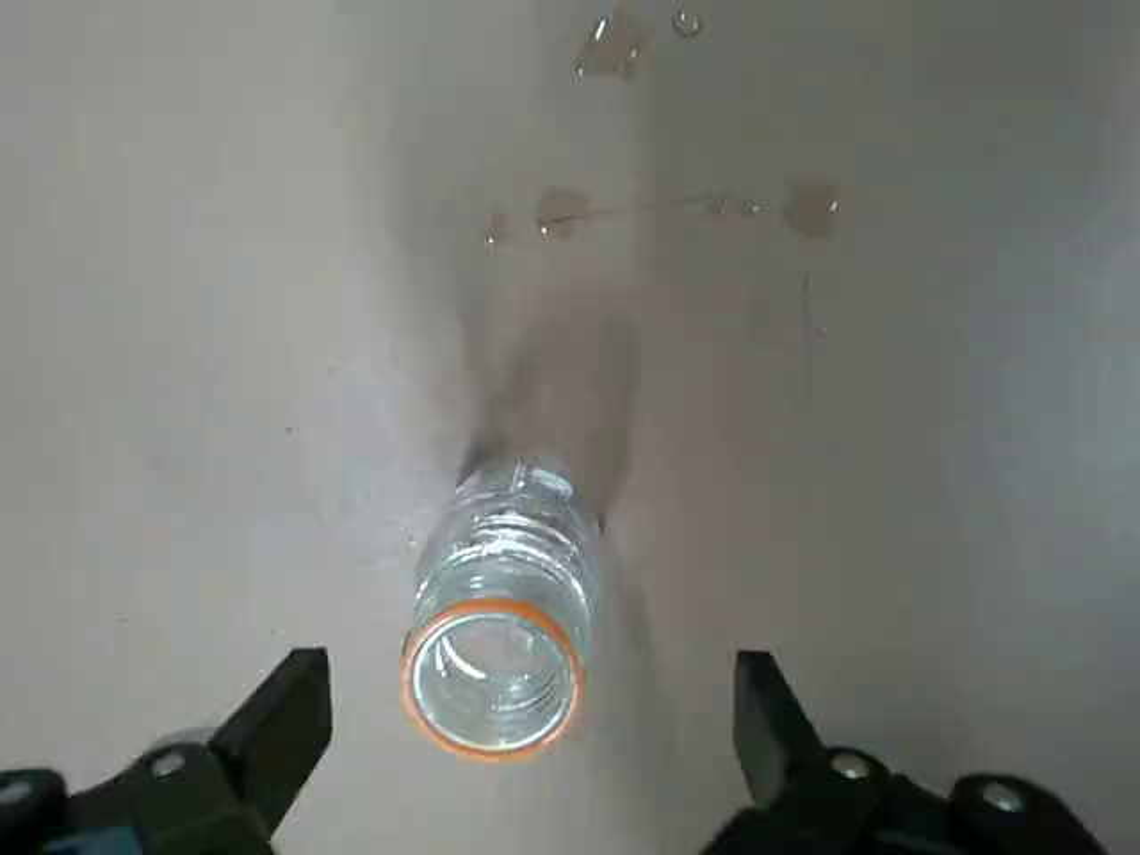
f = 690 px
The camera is 0.241 metres above the work surface.
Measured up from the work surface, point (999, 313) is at 0.000 metres.
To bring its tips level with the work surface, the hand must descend 0.102 metres.
